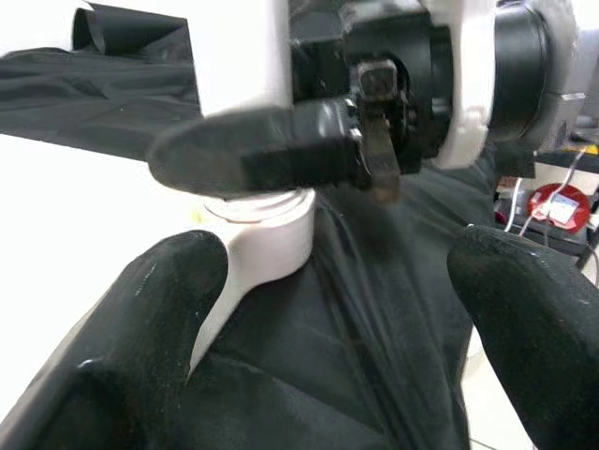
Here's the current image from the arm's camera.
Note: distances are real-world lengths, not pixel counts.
What's the as-the-crow-flies distance from the point at (211, 306) to the point at (200, 281)? approximately 0.012 metres
How far are the point at (110, 83) and the point at (393, 289) from each other? approximately 0.347 metres
Tell me the distance between the camera and the point at (110, 83). approximately 0.371 metres
From the point at (324, 157), how far is the point at (236, 307)? approximately 0.081 metres
How much distance separates the camera from the point at (211, 306)? approximately 0.092 metres
Let me know the depth of the point at (324, 157). approximately 0.107 metres
Are the camera and the point at (393, 289) less than 0.3 metres apart? True or false? true
Report the depth value at the point at (200, 281). approximately 0.083 metres
